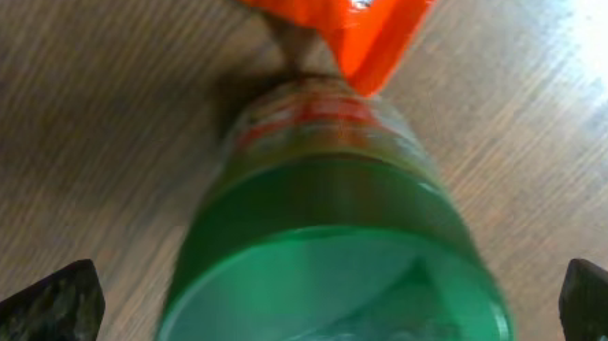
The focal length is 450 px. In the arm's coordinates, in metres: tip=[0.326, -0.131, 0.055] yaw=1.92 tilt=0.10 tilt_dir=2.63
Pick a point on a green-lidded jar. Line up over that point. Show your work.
Green-lidded jar: at (333, 278)
Going straight down, the gripper lands at: (333, 283)
Gap right in the image: about -0.001 m
Gap up in the image: about 0.017 m
Image right, in the arm's axes = (cos(yaw), sin(yaw)) = (cos(1.92), sin(1.92)) = (-0.342, 0.940)
Image up, in the arm's axes = (-sin(yaw), cos(yaw)) = (-0.940, -0.342)
Move = gap right * image right + gap up * image up = -0.001 * (-0.342, 0.940) + 0.017 * (-0.940, -0.342) = (-0.016, -0.007) m
Target = tip + move = (0.326, -0.131) + (-0.016, -0.007) = (0.310, -0.138) m
Length of the move = sqrt((-0.016)^2 + (-0.007)^2) = 0.017 m
Lined up to begin with (within 0.02 m)? 0.017 < 0.02, so yes
